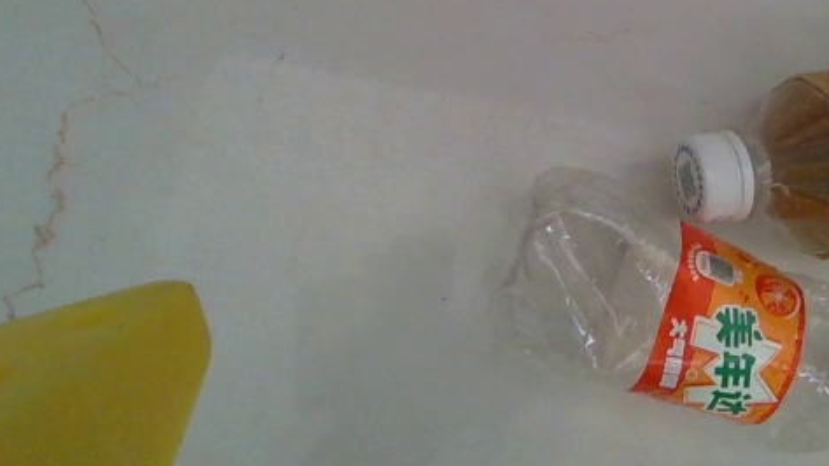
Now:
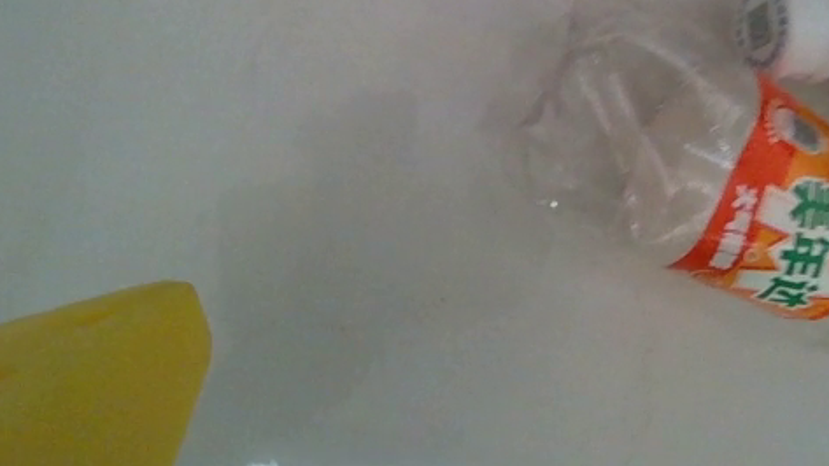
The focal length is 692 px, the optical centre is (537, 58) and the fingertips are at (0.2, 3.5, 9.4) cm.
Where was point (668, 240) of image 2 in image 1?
[622, 368]
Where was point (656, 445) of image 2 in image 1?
out of view
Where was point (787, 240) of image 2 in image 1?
[717, 359]
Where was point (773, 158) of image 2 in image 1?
[697, 292]
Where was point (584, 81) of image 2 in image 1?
[541, 249]
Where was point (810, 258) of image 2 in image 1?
[739, 371]
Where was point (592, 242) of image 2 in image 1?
[571, 377]
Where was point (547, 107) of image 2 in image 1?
[519, 271]
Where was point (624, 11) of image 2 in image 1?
[571, 187]
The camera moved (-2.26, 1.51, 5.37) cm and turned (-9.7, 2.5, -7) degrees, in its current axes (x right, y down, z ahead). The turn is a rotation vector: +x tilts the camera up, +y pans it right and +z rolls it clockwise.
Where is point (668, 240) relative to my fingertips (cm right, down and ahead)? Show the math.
Same point in image 1: (622, 368)
Lens distortion: small
Corrected for the turn = (622, 368) rotated by (9.7, -2.5, 7) degrees = (558, 241)
Disparity in x = 558 - 668 = -110 px
Pixels from centre = 558 - 537 = 21 px
Depth = (focal length * move right - pixels from centre * move ahead) / disparity = (692 * (-2.26) - 21 * 5.37) / (-110) = (-1563.92 - 112.77) / (-110) = -1676.69 / (-110) = 15.2 cm
Right of the camera = (x - centre x) * depth / focal length = (668 - 537) * 15.2 / 692 = 2.9 cm
Down from the camera = (y - centre y) * depth / focal length = (240 - 58) * 15.2 / 692 = 4.0 cm
From the fingertips = (right, down, depth) - fingertips = (2.9, 4.0, 15.2) - (0.2, 3.5, 9.4) = (2.7, 0.5, 5.8) cm
Between the fingers? no
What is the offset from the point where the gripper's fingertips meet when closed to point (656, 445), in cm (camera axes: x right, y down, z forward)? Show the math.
Same point in image 1: out of view, so can't triangulate
Depth by eye ~ 19.6 cm
Right of the camera = (x - centre x) * depth / focal length = (656 - 537) * 19.6 / 692 = 3.4 cm
Down from the camera = (y - centre y) * depth / focal length = (445 - 58) * 19.6 / 692 = 11.0 cm
From the fingertips = (right, down, depth) - fingertips = (3.4, 11.0, 19.6) - (0.2, 3.5, 9.4) = (3.2, 7.5, 10.2) cm
Between the fingers? no
